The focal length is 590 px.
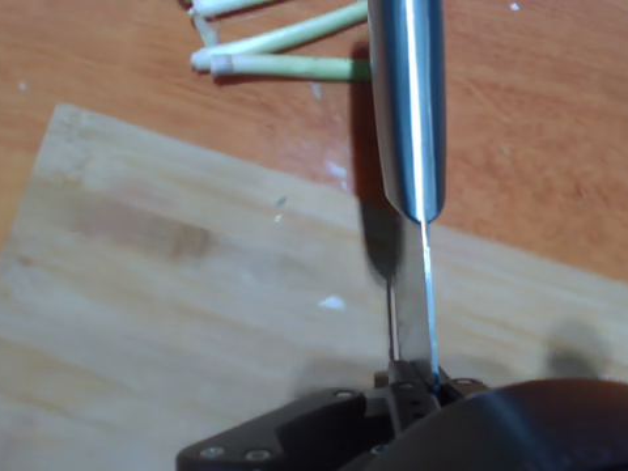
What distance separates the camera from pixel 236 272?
27.8 cm

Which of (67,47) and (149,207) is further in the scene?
(67,47)

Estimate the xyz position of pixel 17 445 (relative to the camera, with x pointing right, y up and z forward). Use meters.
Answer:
(-0.132, -0.093, 0.264)

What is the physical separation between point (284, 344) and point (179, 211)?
8.0cm

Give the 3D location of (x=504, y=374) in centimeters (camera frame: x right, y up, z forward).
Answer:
(8.9, -6.5, 27.6)

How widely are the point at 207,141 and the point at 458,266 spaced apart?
0.140m

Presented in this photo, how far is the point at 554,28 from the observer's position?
12.32 inches

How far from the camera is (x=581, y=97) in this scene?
1.012ft

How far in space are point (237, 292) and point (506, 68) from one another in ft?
0.592

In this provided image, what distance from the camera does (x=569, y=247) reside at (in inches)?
11.72

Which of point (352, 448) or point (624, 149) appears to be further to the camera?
point (624, 149)

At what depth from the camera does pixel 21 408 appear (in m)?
0.266

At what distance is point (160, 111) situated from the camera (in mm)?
303

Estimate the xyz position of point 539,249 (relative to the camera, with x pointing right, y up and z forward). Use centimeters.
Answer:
(11.3, -0.7, 29.7)

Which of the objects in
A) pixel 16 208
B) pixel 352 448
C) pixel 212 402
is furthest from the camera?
pixel 16 208

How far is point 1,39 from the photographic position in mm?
307

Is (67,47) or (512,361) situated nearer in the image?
(512,361)

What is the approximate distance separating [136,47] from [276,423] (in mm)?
247

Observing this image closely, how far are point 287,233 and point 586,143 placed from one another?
0.161 meters

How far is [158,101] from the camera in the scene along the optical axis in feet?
0.998

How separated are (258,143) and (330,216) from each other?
0.180 ft

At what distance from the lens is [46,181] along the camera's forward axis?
0.280 meters

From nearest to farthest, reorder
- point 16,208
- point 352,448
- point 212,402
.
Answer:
point 352,448
point 212,402
point 16,208
